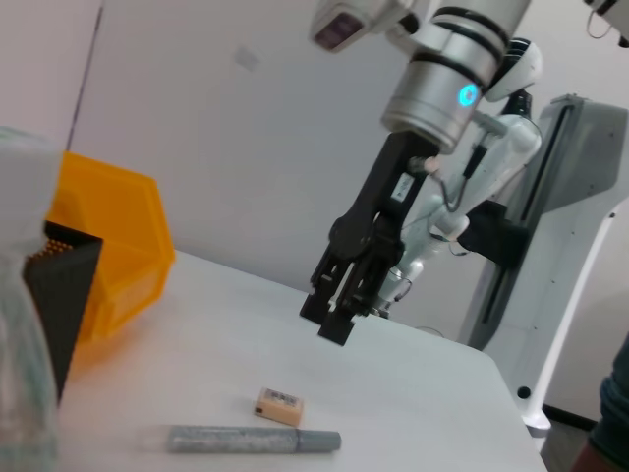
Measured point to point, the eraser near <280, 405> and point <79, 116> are 55 cm apart.
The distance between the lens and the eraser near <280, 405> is 41 cm.
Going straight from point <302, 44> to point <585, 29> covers 198 cm.
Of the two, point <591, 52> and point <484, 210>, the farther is point <591, 52>.
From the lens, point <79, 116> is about 79 cm away.
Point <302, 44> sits 75 cm from the camera.
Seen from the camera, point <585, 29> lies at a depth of 232 cm.
